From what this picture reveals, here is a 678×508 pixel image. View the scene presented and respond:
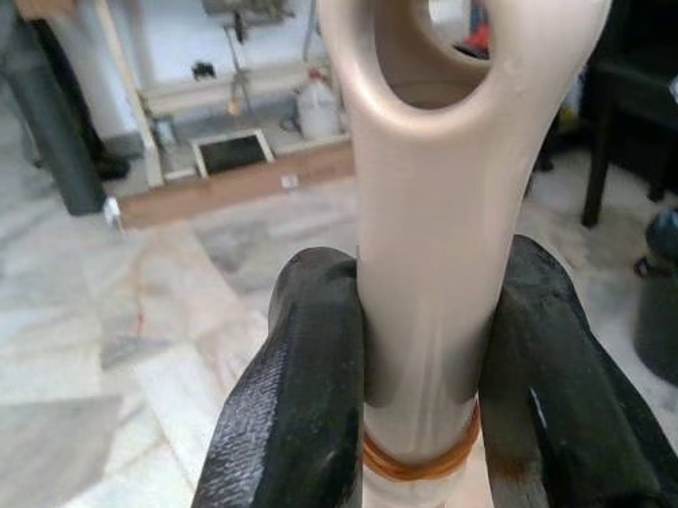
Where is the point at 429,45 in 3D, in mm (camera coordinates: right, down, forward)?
(12, -27, 70)

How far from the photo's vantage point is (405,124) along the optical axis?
61 mm

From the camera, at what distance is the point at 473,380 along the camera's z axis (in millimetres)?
88

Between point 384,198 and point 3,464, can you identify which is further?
point 3,464

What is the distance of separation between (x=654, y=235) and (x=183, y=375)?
3.220ft

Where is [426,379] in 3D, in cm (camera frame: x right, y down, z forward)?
(1.3, 1.9, 8.3)

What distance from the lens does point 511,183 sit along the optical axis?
0.066 metres

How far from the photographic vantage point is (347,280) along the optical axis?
0.081 meters

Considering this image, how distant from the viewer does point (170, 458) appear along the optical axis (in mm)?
1037

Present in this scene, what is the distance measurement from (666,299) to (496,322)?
3.395 ft

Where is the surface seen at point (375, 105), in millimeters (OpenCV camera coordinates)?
(4, -17, 63)

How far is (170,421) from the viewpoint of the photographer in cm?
110.7

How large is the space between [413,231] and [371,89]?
1.8cm

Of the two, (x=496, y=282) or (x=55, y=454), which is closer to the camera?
(x=496, y=282)

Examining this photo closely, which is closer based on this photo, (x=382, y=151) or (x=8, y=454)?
(x=382, y=151)

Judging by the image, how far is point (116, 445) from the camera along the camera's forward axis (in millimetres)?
1076

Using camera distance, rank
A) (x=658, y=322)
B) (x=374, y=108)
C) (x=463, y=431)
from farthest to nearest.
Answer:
1. (x=658, y=322)
2. (x=463, y=431)
3. (x=374, y=108)

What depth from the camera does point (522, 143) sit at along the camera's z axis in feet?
0.206

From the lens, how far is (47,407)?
3.850 feet

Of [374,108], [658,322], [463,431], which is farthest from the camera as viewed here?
[658,322]
